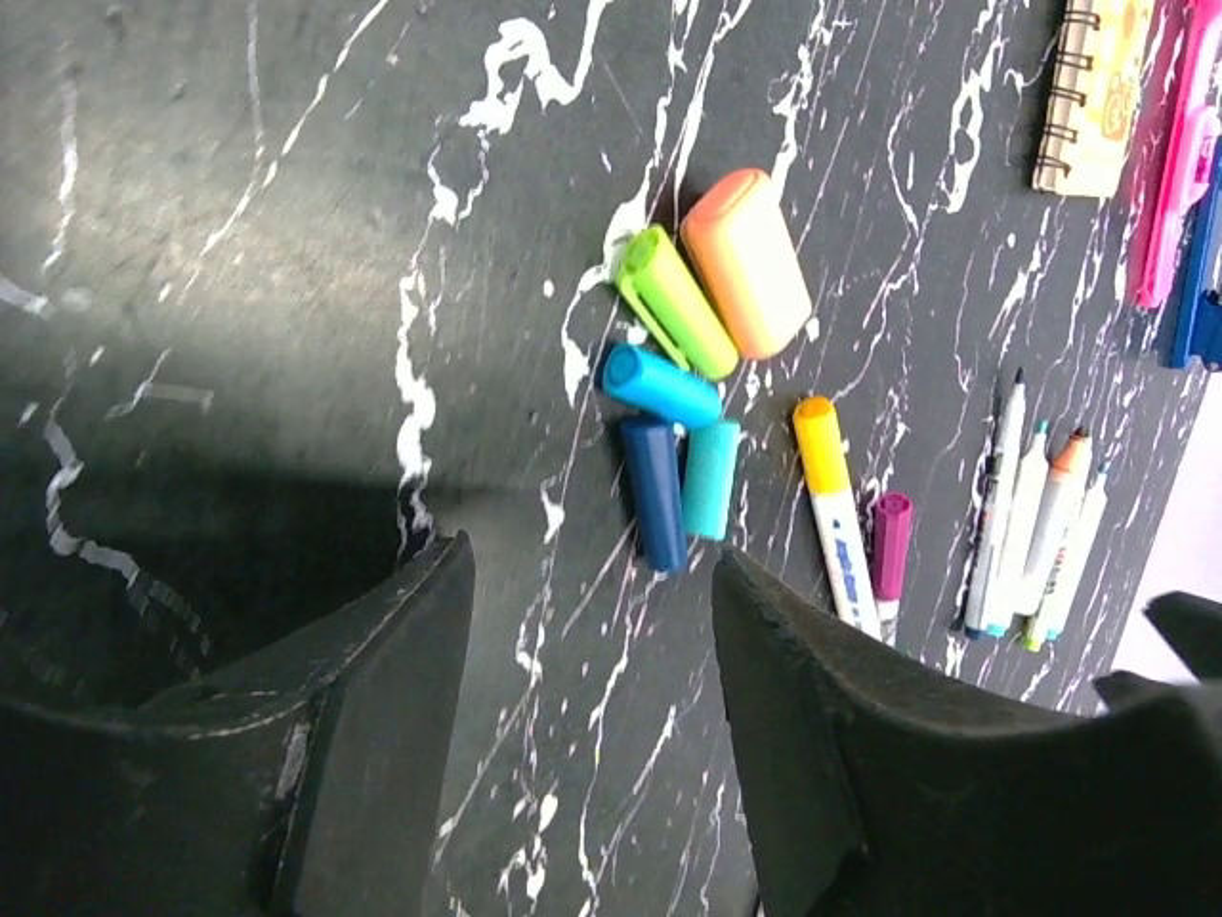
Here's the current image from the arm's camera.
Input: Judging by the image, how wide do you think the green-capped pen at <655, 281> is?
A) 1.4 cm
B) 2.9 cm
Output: A)
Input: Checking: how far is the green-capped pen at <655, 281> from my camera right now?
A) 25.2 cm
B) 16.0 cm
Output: B)
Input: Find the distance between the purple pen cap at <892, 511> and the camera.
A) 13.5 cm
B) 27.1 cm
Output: B)
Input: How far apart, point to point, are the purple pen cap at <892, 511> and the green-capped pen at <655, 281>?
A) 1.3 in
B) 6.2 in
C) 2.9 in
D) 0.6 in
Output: B)
